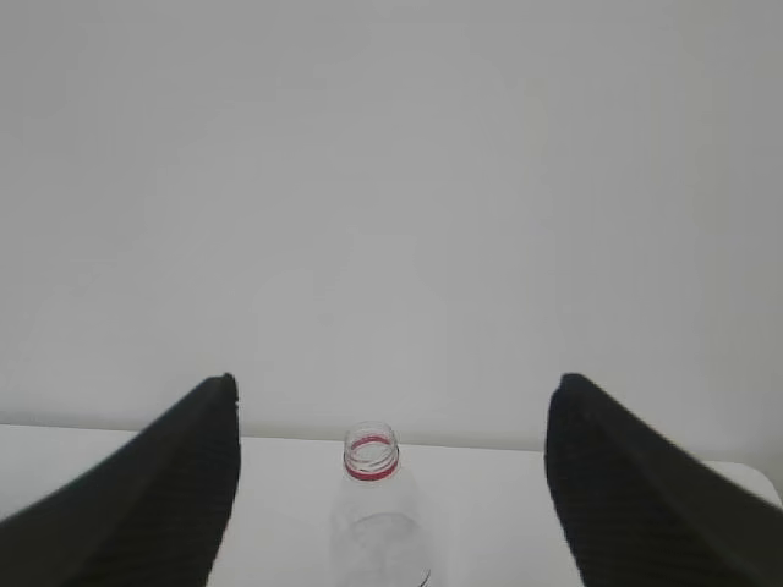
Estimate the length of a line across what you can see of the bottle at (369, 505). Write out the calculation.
Actual span ≈ 4.9 cm
Opposite edges: (335, 505), (419, 505)
Apparent span = 419 - 335 = 84 px
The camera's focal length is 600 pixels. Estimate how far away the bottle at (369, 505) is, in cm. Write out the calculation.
Distance = focal length · actual span / apparent span = 600 · 4.9 / 84 = 35.0 cm
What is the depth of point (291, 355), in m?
0.60
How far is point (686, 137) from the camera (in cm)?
45.0
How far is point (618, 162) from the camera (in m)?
0.47
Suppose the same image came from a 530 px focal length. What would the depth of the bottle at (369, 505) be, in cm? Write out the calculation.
Distance = focal length · actual span / apparent span = 530 · 4.9 / 84 = 30.9 cm
